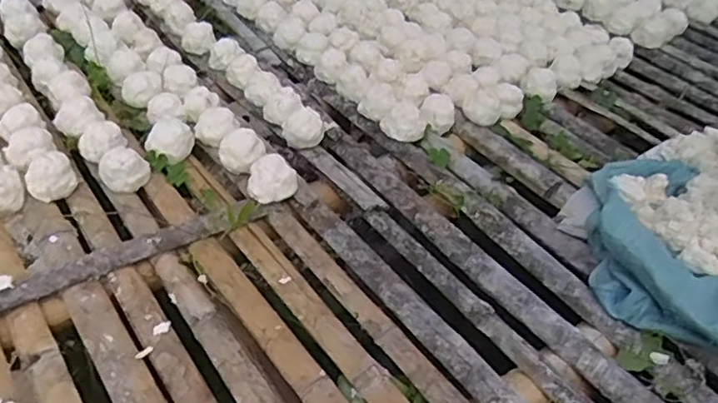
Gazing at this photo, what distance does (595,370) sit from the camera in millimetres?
734

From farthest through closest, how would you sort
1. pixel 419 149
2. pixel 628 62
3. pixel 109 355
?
pixel 628 62, pixel 419 149, pixel 109 355

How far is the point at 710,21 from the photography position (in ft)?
4.635

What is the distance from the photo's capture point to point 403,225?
914 mm

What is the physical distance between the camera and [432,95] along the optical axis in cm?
109.2

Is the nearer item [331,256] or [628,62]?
[331,256]

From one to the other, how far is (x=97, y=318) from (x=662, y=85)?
1128 mm

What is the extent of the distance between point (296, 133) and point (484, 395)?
514 millimetres

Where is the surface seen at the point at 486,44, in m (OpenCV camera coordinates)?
(0.262, -0.322, 1.238)

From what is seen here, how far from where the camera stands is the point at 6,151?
928 mm

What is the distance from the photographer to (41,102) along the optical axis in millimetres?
1084

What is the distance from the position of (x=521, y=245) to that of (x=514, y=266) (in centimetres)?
3.6

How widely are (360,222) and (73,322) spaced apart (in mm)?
410

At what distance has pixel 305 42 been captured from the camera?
122.2cm

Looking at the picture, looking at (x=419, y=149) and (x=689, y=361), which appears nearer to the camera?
(x=689, y=361)

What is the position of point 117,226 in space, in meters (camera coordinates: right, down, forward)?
(-0.354, 0.037, 0.884)

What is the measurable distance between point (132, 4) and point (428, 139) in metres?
0.765

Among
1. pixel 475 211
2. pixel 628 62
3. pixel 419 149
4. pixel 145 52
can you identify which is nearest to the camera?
pixel 475 211

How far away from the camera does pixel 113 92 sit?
43.81 inches

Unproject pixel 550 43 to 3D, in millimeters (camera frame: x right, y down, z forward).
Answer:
(396, -326, 1247)

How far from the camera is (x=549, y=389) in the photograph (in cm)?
72.1

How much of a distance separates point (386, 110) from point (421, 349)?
1.582 feet

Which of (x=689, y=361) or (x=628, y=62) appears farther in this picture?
(x=628, y=62)
